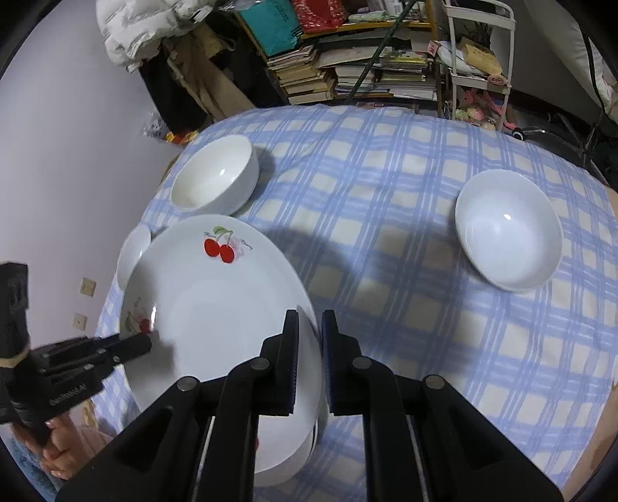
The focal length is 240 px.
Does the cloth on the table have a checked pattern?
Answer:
Yes, it does.
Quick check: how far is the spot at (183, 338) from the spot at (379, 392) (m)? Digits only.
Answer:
0.155
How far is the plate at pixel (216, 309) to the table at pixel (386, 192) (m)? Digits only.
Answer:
0.205
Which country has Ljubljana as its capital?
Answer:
Slovenia
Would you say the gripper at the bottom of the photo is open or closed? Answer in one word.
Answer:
Closed
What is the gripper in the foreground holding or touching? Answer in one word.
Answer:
Plate
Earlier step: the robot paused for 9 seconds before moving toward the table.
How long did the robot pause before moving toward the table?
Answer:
The robot paused for 9 seconds.
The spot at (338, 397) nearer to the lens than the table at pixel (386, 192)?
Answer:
Yes
